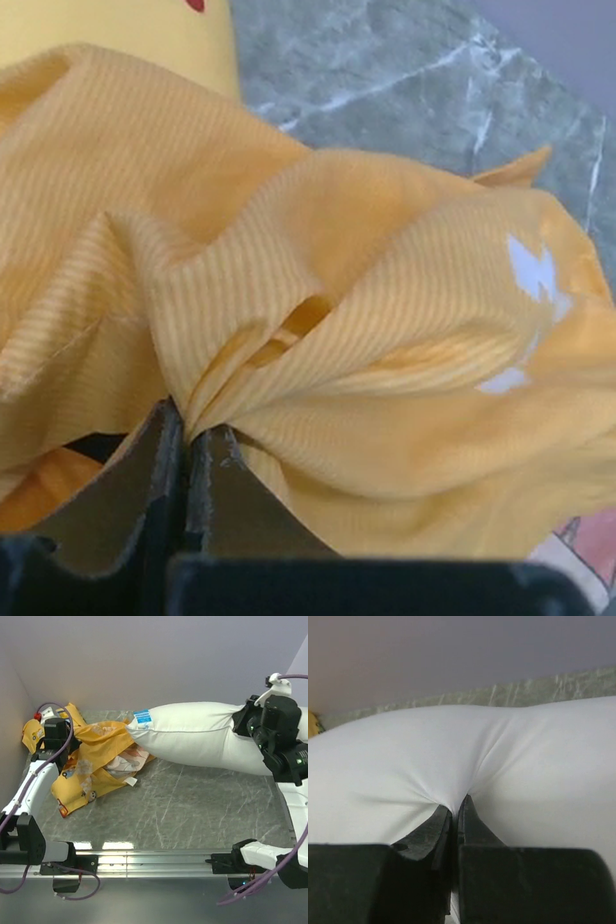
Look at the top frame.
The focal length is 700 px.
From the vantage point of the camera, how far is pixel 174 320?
5.28 inches

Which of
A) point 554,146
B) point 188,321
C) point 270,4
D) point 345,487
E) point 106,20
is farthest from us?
point 554,146

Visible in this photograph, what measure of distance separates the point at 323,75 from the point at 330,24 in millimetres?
33

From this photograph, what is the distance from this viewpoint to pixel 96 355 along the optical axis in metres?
0.17

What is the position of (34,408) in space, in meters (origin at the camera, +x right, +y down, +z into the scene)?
(-0.067, 0.025, 0.163)

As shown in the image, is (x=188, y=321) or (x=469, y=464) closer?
(x=188, y=321)

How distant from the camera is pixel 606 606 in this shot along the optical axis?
0.46 metres

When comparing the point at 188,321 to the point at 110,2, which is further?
the point at 110,2

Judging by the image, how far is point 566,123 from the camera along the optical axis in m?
0.50

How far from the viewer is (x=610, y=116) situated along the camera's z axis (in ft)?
1.72

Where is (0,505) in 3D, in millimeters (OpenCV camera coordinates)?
(-86, 55, 183)

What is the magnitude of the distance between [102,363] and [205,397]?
4.6 centimetres

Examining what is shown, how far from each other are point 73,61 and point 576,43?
38.0 centimetres

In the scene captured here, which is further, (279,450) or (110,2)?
(110,2)

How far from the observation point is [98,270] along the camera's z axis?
0.527 ft

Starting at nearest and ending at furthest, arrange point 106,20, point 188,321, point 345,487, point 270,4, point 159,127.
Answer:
1. point 188,321
2. point 345,487
3. point 159,127
4. point 106,20
5. point 270,4

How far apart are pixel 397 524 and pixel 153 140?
0.414 feet

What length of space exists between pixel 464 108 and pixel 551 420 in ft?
1.02

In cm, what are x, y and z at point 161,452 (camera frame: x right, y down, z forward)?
(-2.4, 2.3, 11.0)

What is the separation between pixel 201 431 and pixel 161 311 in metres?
0.03

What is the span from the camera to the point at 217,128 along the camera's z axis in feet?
0.69

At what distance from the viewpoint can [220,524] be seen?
82 mm

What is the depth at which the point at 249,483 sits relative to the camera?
97 millimetres
